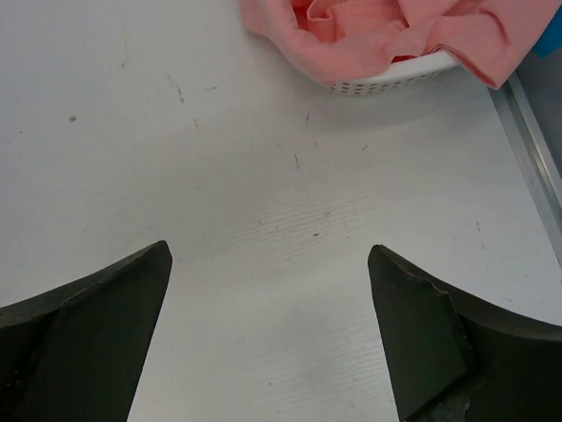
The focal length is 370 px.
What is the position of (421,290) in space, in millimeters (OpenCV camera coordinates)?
(38, 21, 99)

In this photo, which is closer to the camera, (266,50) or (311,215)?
(311,215)

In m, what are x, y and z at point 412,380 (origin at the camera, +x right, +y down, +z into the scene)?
(0.037, 0.048, 0.104)

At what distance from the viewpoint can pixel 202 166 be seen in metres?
0.353

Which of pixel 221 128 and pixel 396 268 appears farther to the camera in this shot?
pixel 221 128

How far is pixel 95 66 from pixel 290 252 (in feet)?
0.895

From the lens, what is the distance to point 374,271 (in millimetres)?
144

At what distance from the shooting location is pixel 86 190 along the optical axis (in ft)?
1.180

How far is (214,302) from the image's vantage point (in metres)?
0.335

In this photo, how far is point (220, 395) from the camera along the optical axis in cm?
32.3

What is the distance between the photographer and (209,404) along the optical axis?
0.323 metres

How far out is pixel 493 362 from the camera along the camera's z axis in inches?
2.59

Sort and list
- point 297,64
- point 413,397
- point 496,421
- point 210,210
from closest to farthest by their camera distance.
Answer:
point 496,421
point 413,397
point 297,64
point 210,210

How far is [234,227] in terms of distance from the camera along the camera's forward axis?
342 millimetres

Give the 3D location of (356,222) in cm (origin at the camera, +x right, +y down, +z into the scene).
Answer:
(6.8, 1.0, 33.3)

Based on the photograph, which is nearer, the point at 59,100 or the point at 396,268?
the point at 396,268

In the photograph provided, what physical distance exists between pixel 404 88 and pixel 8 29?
0.413 m

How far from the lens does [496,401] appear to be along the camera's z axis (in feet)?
0.218

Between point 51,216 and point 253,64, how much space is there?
245mm

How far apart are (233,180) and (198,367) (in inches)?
6.69

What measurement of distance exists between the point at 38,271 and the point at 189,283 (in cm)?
14.8

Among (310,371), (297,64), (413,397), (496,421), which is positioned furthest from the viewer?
(310,371)

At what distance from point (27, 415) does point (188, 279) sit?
0.893ft
